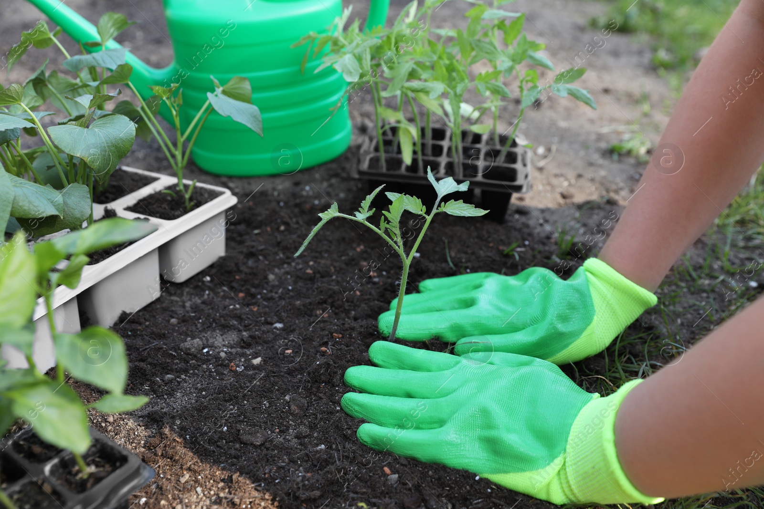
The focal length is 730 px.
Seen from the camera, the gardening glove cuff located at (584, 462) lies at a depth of 18 inches.
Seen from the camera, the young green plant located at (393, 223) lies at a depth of 20 inches.
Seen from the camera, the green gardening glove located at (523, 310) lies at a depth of 23 inches.
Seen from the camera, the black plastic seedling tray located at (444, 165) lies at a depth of 28 inches.
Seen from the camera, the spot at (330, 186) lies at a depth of 31 inches.
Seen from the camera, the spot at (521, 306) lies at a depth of 23 inches.
